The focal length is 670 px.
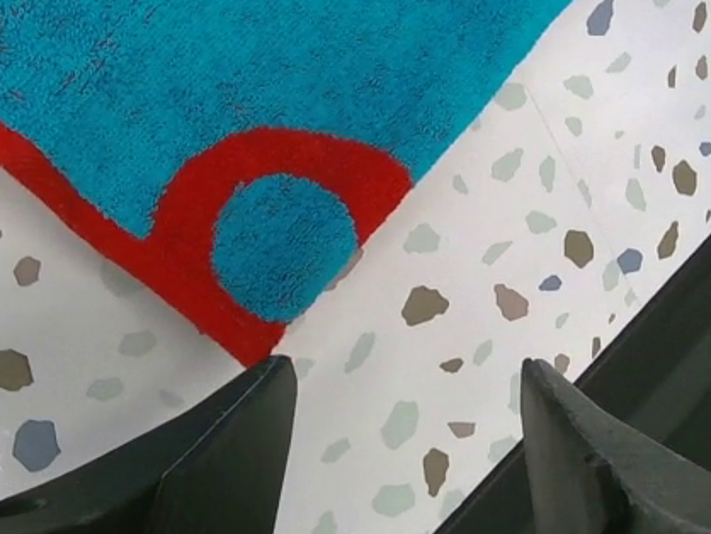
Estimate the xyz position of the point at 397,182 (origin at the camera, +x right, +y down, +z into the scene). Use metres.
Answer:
(0.014, -0.027, 0.213)

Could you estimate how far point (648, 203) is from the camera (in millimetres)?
290

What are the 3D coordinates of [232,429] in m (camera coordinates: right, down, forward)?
(-0.018, 0.024, 0.103)

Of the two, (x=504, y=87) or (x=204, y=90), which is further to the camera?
(x=504, y=87)

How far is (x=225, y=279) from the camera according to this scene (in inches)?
8.04

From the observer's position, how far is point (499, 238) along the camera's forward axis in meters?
0.261

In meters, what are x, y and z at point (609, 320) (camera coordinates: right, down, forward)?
(0.116, 0.025, 0.291)

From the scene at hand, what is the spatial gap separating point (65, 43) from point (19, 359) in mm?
90

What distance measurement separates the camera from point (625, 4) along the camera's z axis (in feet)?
0.877

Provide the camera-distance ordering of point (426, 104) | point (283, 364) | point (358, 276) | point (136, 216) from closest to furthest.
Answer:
point (283, 364) < point (136, 216) < point (426, 104) < point (358, 276)

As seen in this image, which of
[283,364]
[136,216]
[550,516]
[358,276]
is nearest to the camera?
[550,516]

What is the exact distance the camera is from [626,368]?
298mm

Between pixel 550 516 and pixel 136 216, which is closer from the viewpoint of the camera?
pixel 550 516

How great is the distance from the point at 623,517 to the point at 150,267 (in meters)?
0.161

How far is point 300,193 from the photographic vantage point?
20.6 centimetres

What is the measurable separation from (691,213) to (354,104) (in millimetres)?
189

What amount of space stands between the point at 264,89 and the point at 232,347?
0.078m

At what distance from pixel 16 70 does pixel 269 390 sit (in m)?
0.114

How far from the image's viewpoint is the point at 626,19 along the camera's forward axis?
268mm

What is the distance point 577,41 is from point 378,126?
0.107m

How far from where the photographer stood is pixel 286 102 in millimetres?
203

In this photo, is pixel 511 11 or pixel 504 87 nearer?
pixel 511 11

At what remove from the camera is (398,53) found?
21.2 cm
